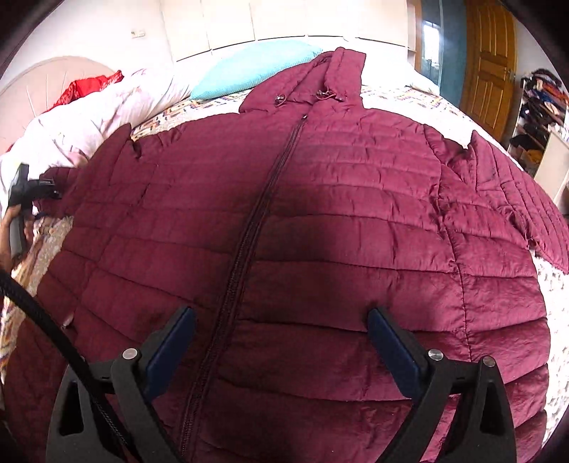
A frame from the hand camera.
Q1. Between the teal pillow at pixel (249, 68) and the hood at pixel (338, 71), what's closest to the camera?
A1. hood

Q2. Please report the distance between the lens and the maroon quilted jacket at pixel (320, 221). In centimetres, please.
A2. 15

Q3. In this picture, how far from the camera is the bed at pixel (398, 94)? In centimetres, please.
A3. 46

